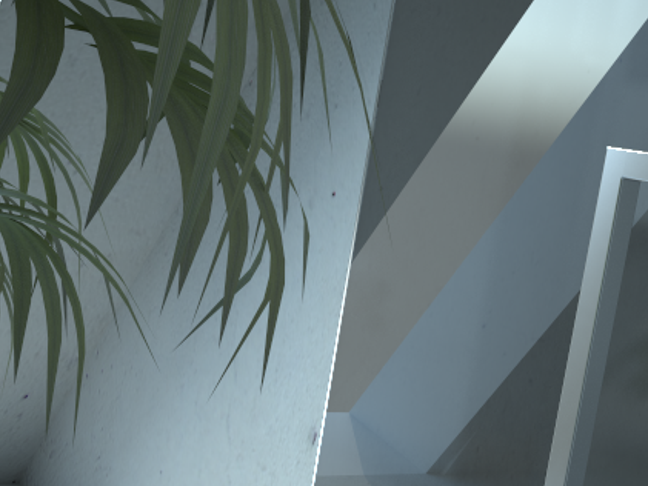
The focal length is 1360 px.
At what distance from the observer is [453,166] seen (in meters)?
1.81

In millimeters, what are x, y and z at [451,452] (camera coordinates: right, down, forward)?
(166, 274, 1763)

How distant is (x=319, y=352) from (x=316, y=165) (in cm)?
28

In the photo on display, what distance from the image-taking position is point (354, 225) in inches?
77.9

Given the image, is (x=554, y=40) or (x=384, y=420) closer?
(x=554, y=40)

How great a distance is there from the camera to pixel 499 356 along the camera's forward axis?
5.60 ft

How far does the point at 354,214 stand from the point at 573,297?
461 millimetres

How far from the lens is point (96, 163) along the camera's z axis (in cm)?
227

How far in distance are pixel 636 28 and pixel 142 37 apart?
1214mm

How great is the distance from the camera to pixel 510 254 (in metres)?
1.71

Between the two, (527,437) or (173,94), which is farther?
(527,437)

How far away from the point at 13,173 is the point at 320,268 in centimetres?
54

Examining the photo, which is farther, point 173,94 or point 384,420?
point 384,420

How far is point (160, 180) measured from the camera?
7.72ft

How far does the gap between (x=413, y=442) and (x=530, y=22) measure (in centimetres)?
58

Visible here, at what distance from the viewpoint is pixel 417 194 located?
1867mm

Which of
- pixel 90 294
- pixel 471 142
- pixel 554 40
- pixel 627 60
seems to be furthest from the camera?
pixel 90 294

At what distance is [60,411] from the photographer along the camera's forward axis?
2726 millimetres

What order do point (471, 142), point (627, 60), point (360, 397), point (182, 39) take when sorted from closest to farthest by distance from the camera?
1. point (182, 39)
2. point (627, 60)
3. point (471, 142)
4. point (360, 397)

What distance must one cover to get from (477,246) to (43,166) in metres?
0.94

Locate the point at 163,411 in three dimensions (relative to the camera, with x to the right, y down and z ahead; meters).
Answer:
(-0.28, 0.29, 2.39)

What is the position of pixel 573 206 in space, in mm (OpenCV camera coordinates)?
(299, -43, 1623)

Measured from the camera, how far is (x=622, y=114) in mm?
1572
